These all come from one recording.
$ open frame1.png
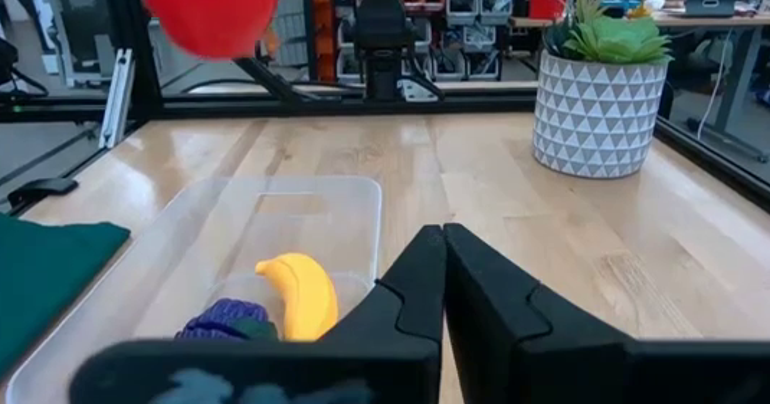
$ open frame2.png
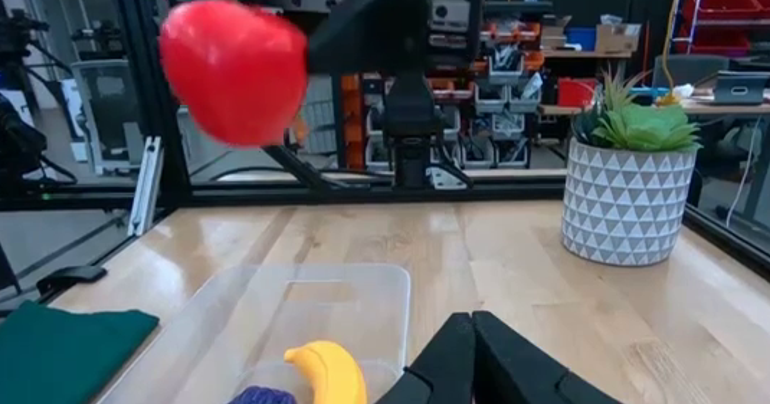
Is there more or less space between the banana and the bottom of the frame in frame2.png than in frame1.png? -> Less.
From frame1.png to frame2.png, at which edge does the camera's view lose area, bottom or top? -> Bottom.
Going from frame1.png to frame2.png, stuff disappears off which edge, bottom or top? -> Bottom.
